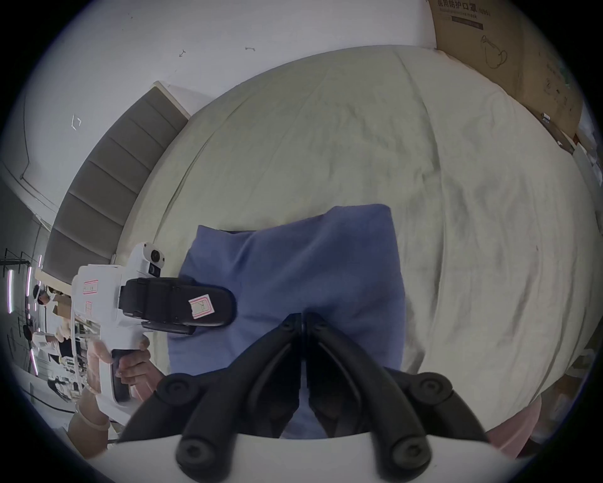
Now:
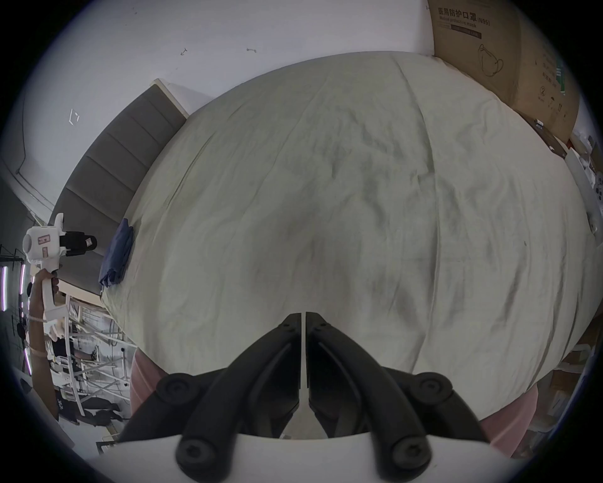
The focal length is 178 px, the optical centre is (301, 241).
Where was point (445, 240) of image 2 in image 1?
[452, 246]
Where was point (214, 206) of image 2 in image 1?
[210, 209]
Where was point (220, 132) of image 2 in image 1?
[218, 132]
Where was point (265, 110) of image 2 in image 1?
[263, 108]
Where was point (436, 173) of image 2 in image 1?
[442, 170]
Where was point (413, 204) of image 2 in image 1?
[417, 206]
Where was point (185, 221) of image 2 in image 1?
[183, 225]
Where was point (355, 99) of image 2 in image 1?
[355, 93]
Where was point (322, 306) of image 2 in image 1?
hidden
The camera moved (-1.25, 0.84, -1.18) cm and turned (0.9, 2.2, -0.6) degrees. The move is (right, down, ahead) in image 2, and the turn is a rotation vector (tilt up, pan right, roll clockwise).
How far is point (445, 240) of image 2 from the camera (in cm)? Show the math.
In image 1: (452, 246)
Lens distortion: too large to triangulate
Depth ≈ 13.5 cm
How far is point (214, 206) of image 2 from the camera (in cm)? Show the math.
In image 1: (210, 209)
Lens distortion: too large to triangulate
Depth ≈ 25.7 cm
